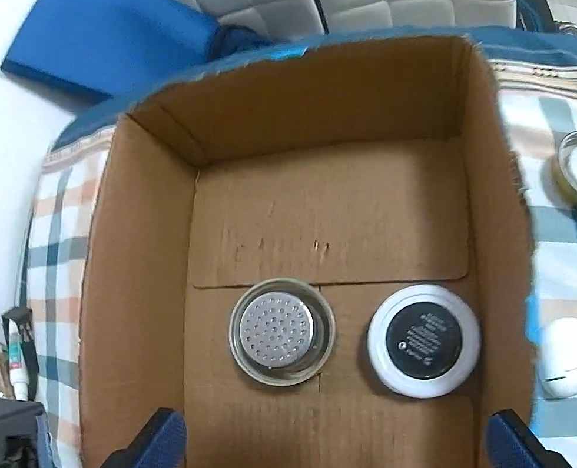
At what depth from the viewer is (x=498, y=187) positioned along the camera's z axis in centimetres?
16.8

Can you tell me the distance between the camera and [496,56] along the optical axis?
0.901ft

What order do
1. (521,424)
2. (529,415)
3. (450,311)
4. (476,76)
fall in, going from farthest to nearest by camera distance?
(450,311) > (476,76) > (529,415) > (521,424)

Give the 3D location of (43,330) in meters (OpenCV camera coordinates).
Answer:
(-0.336, 0.107, 0.396)

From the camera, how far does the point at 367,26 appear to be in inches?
26.02

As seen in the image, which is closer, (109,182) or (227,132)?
(109,182)

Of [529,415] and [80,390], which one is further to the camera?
[80,390]

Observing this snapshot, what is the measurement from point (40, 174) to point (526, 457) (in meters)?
0.647

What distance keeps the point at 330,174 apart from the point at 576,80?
257 millimetres

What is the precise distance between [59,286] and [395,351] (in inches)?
15.98

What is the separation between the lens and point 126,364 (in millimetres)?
234

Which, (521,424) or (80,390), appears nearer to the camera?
(521,424)

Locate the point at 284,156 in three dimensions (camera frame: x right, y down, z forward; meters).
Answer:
(-0.005, -0.069, 0.315)

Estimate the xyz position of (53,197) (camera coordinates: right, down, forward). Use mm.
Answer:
(-345, -70, 452)

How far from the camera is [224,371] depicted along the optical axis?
0.277 meters

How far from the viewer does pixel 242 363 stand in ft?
0.742

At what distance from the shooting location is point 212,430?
0.866 ft

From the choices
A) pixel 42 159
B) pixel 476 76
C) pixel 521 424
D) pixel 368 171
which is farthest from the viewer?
pixel 42 159

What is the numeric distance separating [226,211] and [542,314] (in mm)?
268

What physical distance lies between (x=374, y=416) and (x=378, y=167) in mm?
190

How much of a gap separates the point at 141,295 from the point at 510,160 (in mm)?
256

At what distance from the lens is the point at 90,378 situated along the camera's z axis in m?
0.201

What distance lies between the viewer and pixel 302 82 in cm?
23.6
